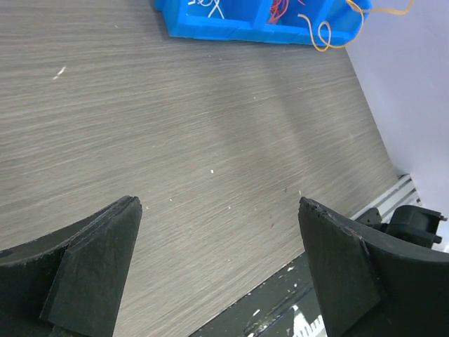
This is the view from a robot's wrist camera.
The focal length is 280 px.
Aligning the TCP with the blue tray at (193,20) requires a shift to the left.
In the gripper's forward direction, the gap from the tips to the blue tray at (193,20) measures 13.5 in.
